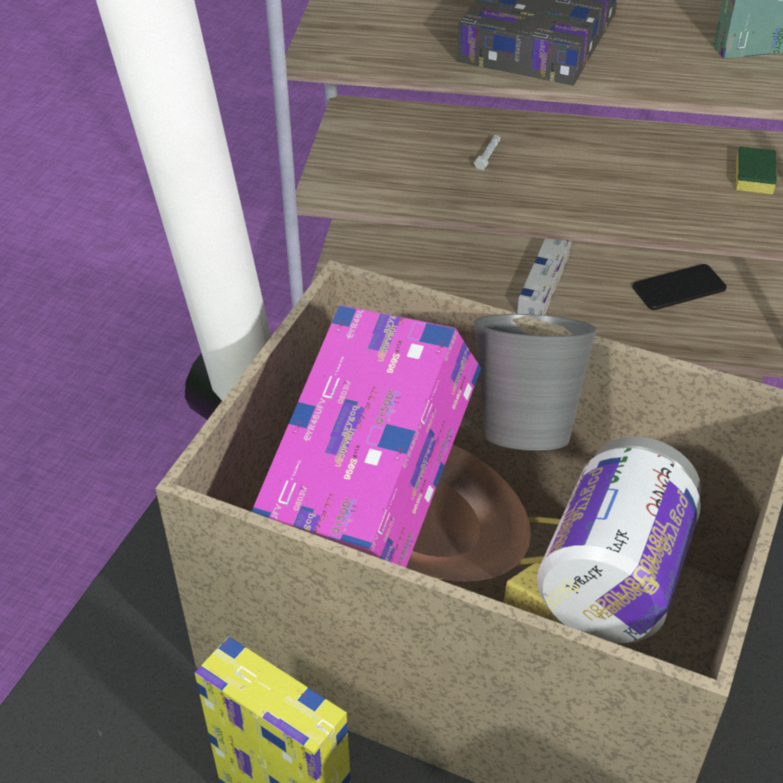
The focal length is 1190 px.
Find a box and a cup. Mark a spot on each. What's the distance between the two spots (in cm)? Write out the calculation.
Box: pixel (371, 433), depth ≈ 78.4 cm
Cup: pixel (531, 380), depth ≈ 83.5 cm
Difference across the image ≈ 11.6 cm
Depth difference = 83.5 - 78.4 = 5.1 cm
Distance = √(difference across the image² + depth difference²) = √(11.6² + 5.1²) = 12.7 cm
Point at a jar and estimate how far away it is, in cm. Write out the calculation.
Position in the image: (622, 541)
Edges: (562, 517), (684, 557)
Apparent size = √((684 - 562)² + (557 - 517)²) = 128 px
True size ≈ 8.3 cm
Depth = focal length · true size / apparent size = 1190 · 8.3 / 128 = 77.2 cm
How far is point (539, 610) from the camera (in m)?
0.836
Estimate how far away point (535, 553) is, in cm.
101.7
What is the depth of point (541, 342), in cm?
82.4
